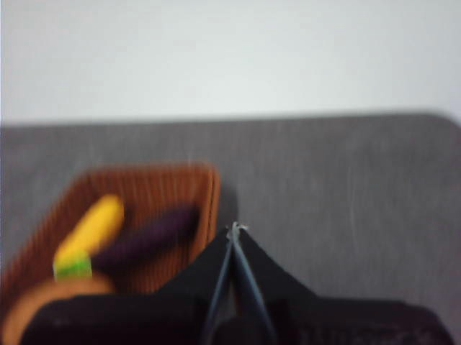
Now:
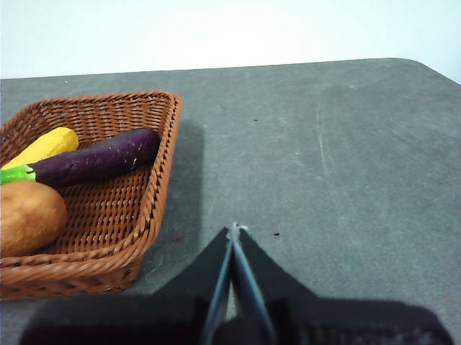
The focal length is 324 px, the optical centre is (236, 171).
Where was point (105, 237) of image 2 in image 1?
hidden
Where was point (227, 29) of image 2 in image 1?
[263, 81]
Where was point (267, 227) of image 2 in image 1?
hidden
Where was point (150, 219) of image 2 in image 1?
hidden
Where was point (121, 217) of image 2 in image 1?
hidden
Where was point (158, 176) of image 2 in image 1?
hidden
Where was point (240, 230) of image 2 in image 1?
on the gripper
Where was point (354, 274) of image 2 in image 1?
out of view
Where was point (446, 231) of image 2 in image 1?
out of view
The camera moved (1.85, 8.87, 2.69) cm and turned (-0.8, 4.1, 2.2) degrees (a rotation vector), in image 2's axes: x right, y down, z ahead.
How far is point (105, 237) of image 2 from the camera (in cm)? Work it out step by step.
Same point in image 1: hidden, so can't triangulate
Depth by eye ≈ 28.5 cm
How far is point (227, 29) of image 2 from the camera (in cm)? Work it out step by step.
Same point in image 1: (263, 81)
Lens distortion: small
Corrected for the turn = (263, 81) rotated by (0.8, -4.1, -2.2) degrees = (236, 76)
Disparity in y = 76 - 29 = 47 px
Pixels from centre = 76 - 171 = -95 px
Depth = (focal length · move down - pixels from centre · move ahead) / disparity = (324 · 8.87 - (-95) · 2.69) / 47 = (2873.88 - (-255.55)) / 47 = 3129.43 / 47 = 66.6 cm
